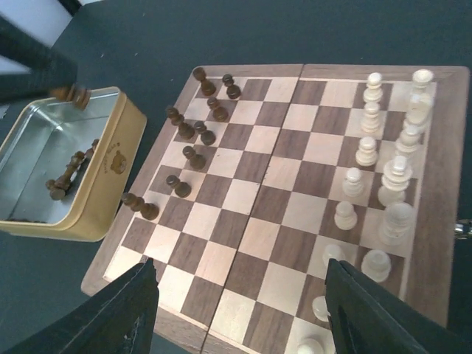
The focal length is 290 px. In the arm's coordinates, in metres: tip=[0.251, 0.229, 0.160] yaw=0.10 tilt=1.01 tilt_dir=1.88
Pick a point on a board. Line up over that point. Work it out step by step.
Board: pixel (237, 247)
Going straight down, the gripper lands at: (299, 312)
Error right in the picture ≈ -0.046 m
Error up in the picture ≈ 0.050 m
Picture right, in the arm's axes = (cos(yaw), sin(yaw)) = (cos(0.10), sin(0.10)) = (0.995, 0.100)
Picture up, in the arm's axes = (-sin(yaw), cos(yaw)) = (-0.100, 0.995)
Move = error right × picture right + error up × picture up = -0.046 × (0.995, 0.100) + 0.050 × (-0.100, 0.995) = (-0.051, 0.045) m
Goal = tip + move = (0.251, 0.229) + (-0.051, 0.045) = (0.200, 0.274) m
Length of the move = √((-0.051)² + 0.045²) = 0.068 m
Already lined up (within 0.02 m)? 0.068 ≥ 0.02, so no
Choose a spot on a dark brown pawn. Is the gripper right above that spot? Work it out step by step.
Dark brown pawn: pixel (220, 113)
Going straight down, the gripper lands at: (299, 312)
Error right in the picture ≈ -0.060 m
Error up in the picture ≈ 0.191 m
Picture right, in the arm's axes = (cos(yaw), sin(yaw)) = (cos(0.10), sin(0.10)) = (0.995, 0.100)
Picture up, in the arm's axes = (-sin(yaw), cos(yaw)) = (-0.100, 0.995)
Move = error right × picture right + error up × picture up = -0.060 × (0.995, 0.100) + 0.191 × (-0.100, 0.995) = (-0.079, 0.184) m
Goal = tip + move = (0.251, 0.229) + (-0.079, 0.184) = (0.172, 0.413) m
Length of the move = √((-0.079)² + 0.184²) = 0.200 m
Lined up (within 0.02 m)? 0.200 ≥ 0.02, so no
